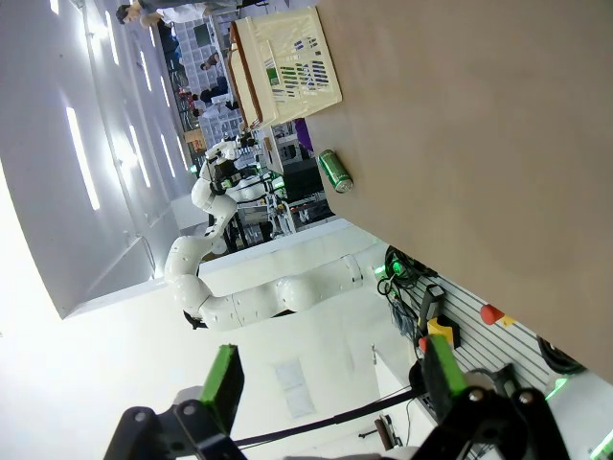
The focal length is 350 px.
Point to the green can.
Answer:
(336, 172)

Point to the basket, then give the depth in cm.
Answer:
(297,71), 73.2 cm

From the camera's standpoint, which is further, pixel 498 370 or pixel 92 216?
pixel 92 216

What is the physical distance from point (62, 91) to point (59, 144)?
0.621 metres

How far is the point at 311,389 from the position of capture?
2289 millimetres

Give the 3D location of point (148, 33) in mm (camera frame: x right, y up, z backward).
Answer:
(-3530, 4604, -6239)

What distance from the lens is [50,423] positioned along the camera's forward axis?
6.118 feet

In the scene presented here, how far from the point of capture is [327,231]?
2009 mm

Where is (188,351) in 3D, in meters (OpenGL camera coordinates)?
(-0.709, -0.683, -1.921)

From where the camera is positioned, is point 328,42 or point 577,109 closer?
point 577,109

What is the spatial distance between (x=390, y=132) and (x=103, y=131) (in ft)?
12.701

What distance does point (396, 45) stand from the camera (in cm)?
47.9

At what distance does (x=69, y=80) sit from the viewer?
8.533 ft

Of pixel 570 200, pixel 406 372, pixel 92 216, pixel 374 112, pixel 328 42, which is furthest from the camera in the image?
pixel 92 216

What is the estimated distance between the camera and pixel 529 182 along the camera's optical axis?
1.073 ft

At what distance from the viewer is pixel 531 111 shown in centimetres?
28.7

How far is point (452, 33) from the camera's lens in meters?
0.349

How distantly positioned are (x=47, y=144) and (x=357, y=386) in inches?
119.80

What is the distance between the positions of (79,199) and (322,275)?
2.501 meters
